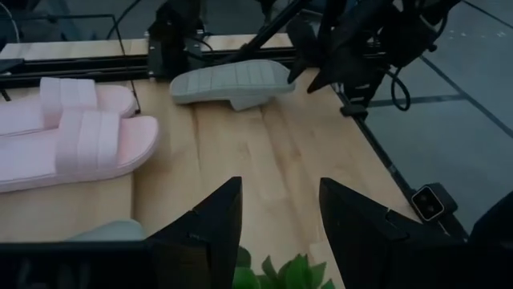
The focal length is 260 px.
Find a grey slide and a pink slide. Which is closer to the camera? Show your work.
Grey slide: pixel (244, 83), depth ~ 51.1 cm
Pink slide: pixel (100, 144), depth ~ 34.8 cm
Depths: 34.8 < 51.1
Closer: pink slide
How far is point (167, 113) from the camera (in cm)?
52.7
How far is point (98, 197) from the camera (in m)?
0.352
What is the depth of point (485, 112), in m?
2.000
